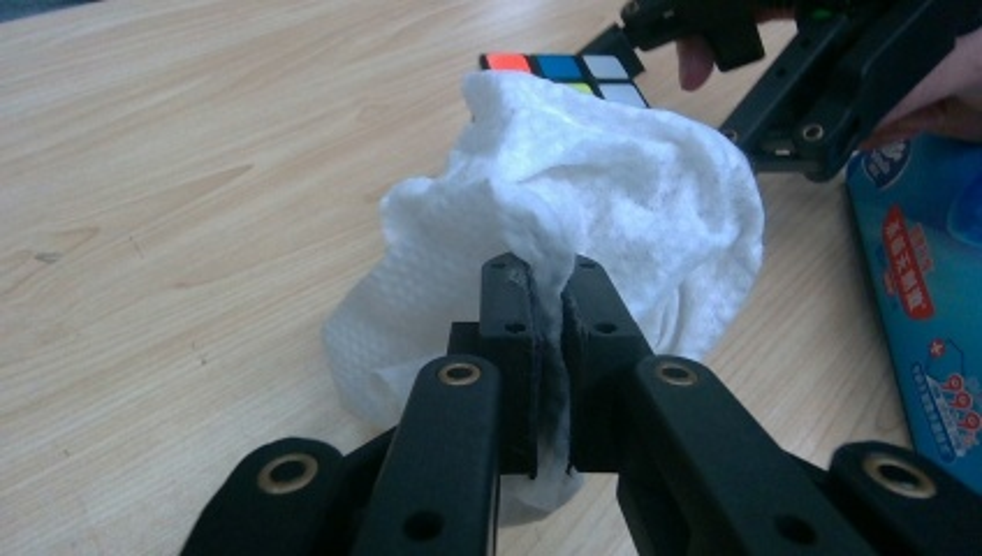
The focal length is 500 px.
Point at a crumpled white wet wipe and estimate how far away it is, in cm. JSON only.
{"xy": [580, 198], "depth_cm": 10.5}
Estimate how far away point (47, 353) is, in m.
0.190
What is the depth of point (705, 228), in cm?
10.7
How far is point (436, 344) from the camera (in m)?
0.122
